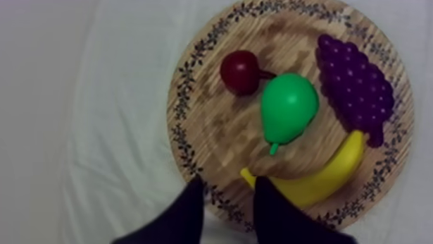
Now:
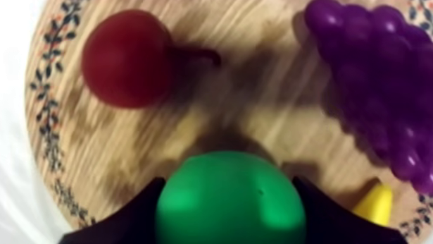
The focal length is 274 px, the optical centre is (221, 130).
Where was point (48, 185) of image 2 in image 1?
[170, 128]
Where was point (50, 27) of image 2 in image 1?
[199, 43]
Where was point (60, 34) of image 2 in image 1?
[204, 47]
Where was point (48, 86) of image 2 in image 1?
[191, 71]
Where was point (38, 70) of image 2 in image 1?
[187, 62]
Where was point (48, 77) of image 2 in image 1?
[192, 66]
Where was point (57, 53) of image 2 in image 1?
[200, 56]
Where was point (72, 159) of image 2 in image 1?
[193, 111]
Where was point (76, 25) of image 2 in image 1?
[214, 44]
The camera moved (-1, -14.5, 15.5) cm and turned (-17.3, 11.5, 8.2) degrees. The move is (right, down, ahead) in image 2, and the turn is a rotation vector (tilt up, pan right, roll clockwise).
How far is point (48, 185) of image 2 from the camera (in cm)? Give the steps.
Match in image 1: (170, 128)
Lens distortion: too large to triangulate
Depth ~ 19.1 cm
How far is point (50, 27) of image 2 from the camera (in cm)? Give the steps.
Match in image 1: (199, 43)
Lens distortion: too large to triangulate
Depth ~ 14.6 cm
